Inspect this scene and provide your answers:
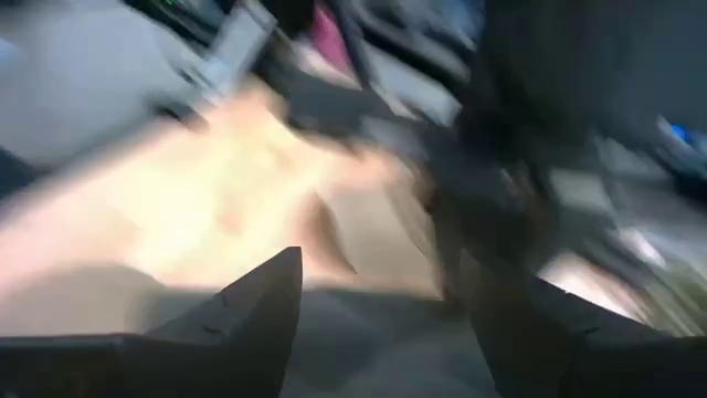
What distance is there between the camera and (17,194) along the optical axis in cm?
30.4

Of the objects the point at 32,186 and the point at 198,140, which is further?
the point at 198,140

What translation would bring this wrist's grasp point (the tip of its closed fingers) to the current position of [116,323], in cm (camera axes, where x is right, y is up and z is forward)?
(-18.6, -7.2, 15.6)

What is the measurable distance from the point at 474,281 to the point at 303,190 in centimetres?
35.6

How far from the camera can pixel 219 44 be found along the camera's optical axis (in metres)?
0.51

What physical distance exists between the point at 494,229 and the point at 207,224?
11.47 inches

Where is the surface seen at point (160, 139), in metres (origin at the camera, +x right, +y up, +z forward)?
(-0.220, 0.070, 0.409)

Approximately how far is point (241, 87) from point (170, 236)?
0.29m

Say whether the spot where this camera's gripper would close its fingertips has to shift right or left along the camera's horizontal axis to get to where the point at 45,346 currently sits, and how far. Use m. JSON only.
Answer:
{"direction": "left", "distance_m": 0.040}

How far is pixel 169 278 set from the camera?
0.30m

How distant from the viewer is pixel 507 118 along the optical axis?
14.2 centimetres

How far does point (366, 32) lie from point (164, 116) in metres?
0.52

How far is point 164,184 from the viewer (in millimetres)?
368

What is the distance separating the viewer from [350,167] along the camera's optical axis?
0.50 m

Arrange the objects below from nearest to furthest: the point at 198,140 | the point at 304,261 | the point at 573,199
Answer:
1. the point at 573,199
2. the point at 304,261
3. the point at 198,140

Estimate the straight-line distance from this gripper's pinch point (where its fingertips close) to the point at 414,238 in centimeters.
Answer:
33.8

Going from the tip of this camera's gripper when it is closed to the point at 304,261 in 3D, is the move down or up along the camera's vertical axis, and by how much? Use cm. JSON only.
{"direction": "down", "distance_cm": 4.3}

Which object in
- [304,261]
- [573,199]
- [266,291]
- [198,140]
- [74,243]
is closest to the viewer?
[266,291]

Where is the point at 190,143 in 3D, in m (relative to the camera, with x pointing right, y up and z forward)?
(-0.191, 0.068, 0.422)

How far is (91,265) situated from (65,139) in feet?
0.53

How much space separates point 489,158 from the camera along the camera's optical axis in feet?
0.48

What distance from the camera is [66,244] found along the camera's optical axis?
291 millimetres

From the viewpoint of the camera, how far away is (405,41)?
2.642 feet

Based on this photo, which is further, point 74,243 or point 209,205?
point 209,205

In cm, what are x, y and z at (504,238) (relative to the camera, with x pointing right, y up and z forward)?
(6.0, -1.4, 14.0)

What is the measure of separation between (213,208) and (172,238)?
0.05m

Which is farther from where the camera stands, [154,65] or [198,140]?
[154,65]
